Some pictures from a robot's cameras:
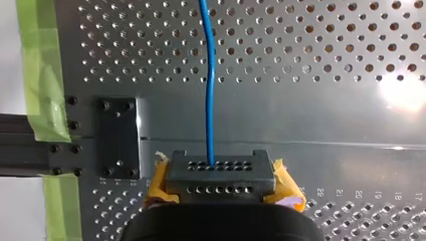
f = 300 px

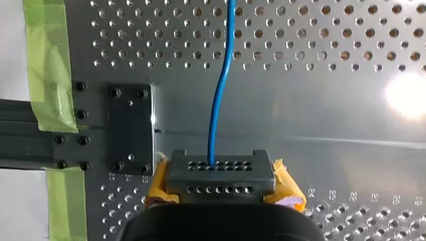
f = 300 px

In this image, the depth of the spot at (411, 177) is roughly 29.1 cm.
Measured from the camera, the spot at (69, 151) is 35.0 cm away.
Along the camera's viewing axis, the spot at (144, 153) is 33.0 cm out.
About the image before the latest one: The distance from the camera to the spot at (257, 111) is 33.2 cm.
